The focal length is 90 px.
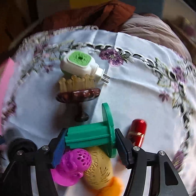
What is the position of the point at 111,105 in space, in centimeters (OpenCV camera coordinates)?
(2.2, 1.3, 15.5)

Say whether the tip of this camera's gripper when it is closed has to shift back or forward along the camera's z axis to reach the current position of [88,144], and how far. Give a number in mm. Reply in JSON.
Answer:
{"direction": "back", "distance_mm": 31}

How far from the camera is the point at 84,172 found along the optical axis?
0.296ft

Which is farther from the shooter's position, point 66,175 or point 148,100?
point 148,100

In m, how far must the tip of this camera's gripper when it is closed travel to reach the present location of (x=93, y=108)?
0.040

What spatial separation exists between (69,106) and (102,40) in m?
0.202

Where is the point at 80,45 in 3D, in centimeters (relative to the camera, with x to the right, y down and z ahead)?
(-4.5, -14.3, 21.9)

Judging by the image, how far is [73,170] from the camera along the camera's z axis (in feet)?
0.236

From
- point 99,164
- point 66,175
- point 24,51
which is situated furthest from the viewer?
point 24,51

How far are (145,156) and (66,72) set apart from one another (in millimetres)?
159

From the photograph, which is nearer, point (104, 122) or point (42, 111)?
point (104, 122)

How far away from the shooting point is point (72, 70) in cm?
13.9

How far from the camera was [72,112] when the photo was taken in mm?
149

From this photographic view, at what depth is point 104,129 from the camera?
10.0 centimetres

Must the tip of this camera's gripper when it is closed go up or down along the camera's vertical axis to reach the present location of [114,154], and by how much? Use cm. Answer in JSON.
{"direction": "down", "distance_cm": 2.1}

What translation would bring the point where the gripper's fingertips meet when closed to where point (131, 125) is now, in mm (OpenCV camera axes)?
(62, -5, 6)

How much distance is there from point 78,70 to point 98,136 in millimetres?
101

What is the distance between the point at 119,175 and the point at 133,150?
8.3cm

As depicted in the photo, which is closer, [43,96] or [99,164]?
[99,164]

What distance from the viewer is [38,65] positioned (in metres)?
0.197

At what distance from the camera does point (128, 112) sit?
0.150 metres

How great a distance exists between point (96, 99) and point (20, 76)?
22.7 cm

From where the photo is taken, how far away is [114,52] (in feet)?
0.677

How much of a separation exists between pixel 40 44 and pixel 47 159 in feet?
1.159

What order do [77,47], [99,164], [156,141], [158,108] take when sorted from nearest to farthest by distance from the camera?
[99,164], [156,141], [158,108], [77,47]

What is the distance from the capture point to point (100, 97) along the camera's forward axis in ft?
0.526

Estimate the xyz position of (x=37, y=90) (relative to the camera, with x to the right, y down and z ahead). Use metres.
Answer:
(-0.129, -0.019, 0.167)
